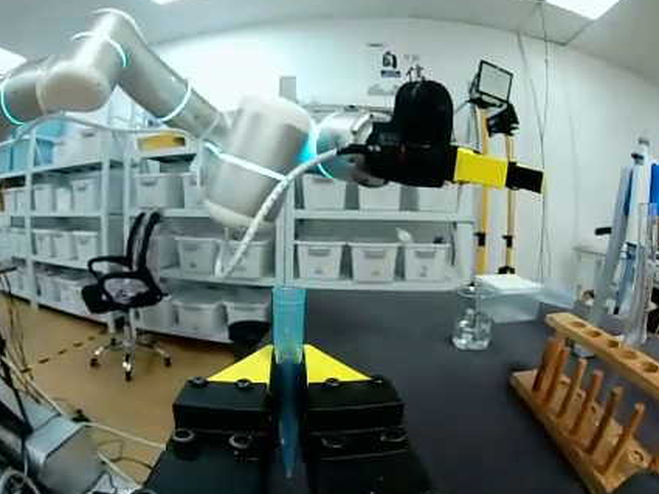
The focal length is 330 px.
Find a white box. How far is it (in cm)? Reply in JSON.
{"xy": [374, 259], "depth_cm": 182.3}
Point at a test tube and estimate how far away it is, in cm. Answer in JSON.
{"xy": [286, 336], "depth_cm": 10.8}
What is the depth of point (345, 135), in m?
0.38
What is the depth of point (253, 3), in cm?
218.2
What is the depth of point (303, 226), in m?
2.30
